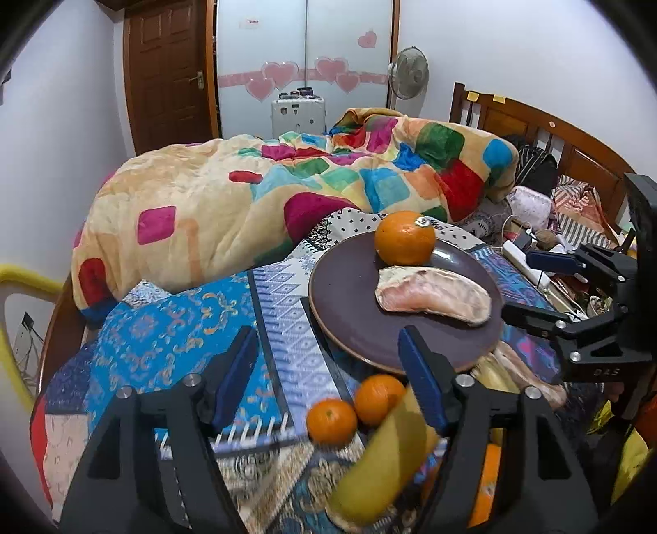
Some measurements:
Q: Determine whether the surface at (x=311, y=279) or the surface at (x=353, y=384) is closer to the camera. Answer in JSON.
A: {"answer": "surface at (x=353, y=384)"}
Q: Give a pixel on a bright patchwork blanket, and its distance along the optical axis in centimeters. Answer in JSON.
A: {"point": [246, 197], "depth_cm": 48.0}
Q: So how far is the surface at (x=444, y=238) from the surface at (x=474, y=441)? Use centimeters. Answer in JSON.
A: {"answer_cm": 30.7}
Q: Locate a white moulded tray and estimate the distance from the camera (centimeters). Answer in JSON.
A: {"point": null, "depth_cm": null}
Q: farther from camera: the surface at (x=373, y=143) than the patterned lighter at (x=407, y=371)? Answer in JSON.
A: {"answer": null}
